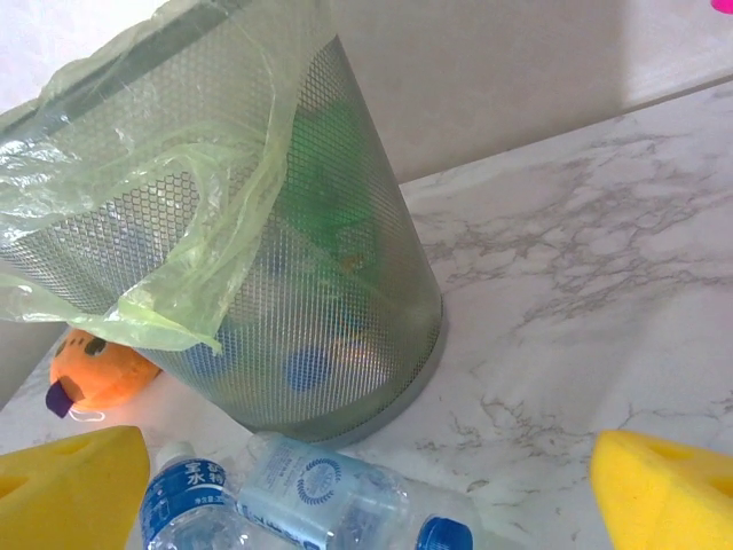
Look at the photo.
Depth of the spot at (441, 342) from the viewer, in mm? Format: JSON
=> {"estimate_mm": 377}
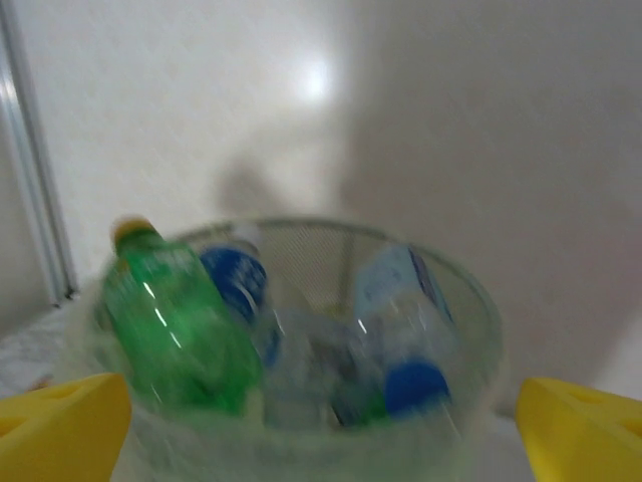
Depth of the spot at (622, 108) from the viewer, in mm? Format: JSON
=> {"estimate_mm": 366}
